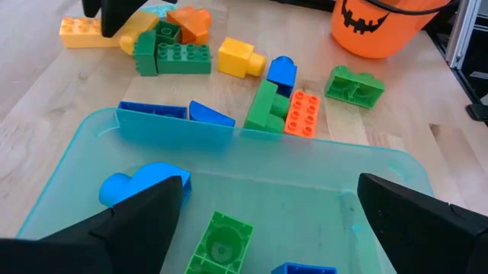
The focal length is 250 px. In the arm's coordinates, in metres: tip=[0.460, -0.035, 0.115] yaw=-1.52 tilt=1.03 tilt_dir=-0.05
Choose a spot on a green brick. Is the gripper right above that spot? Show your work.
Green brick: pixel (221, 243)
Going straight down, the gripper lands at: (242, 237)
Gap right in the picture ≈ -0.013 m
Gap up in the picture ≈ -0.001 m
Picture right, in the arm's axes = (cos(yaw), sin(yaw)) = (cos(-1.52), sin(-1.52)) = (0.051, -0.999)
Picture up, in the arm's axes = (-sin(yaw), cos(yaw)) = (0.999, 0.051)
Move = gap right × picture right + gap up × picture up = -0.013 × (0.051, -0.999) + (-0.001) × (0.999, 0.051) = (-0.002, 0.013) m
Target = tip + move = (0.460, -0.035) + (-0.002, 0.013) = (0.458, -0.022) m
Length of the move = √((-0.002)² + 0.013²) = 0.013 m
Lined up (within 0.02 m)? 0.013 < 0.02, so yes
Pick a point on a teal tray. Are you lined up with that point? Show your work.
Teal tray: pixel (320, 164)
Going straight down, the gripper lands at: (242, 237)
Gap right in the picture ≈ 0.069 m
Gap up in the picture ≈ 0.067 m
Picture right, in the arm's axes = (cos(yaw), sin(yaw)) = (cos(-1.52), sin(-1.52)) = (0.051, -0.999)
Picture up, in the arm's axes = (-sin(yaw), cos(yaw)) = (0.999, 0.051)
Move = gap right × picture right + gap up × picture up = 0.069 × (0.051, -0.999) + 0.067 × (0.999, 0.051) = (0.070, -0.066) m
Target = tip + move = (0.460, -0.035) + (0.070, -0.066) = (0.530, -0.101) m
Length of the move = √(0.070² + (-0.066)²) = 0.096 m
Lined up (within 0.02 m)? 0.096 ≥ 0.02, so no
